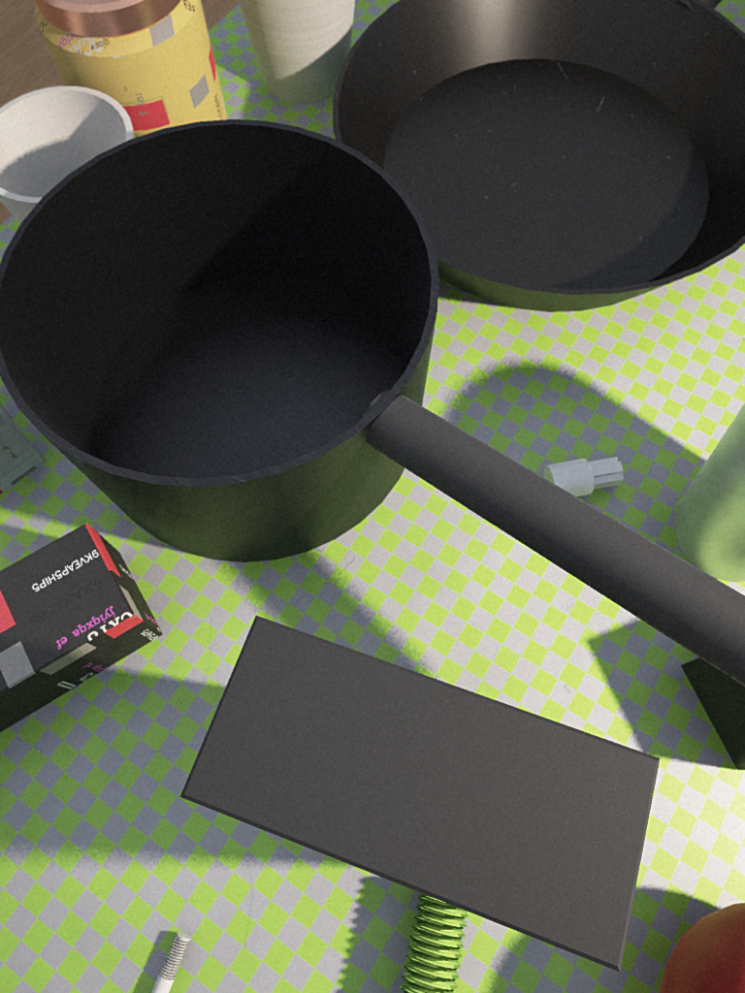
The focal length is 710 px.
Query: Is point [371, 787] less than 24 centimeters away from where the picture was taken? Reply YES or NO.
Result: YES.
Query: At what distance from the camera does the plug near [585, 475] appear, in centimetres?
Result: Its depth is about 32.6 centimeters.
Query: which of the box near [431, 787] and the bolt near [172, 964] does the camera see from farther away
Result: The bolt, I'd say.
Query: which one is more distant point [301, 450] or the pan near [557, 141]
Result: I'd go with the pan near [557, 141].
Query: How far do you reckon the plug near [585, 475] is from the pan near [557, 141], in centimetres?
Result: Straight line: 22.0 centimeters.
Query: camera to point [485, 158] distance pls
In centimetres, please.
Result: Estimated at 41.4 centimeters.
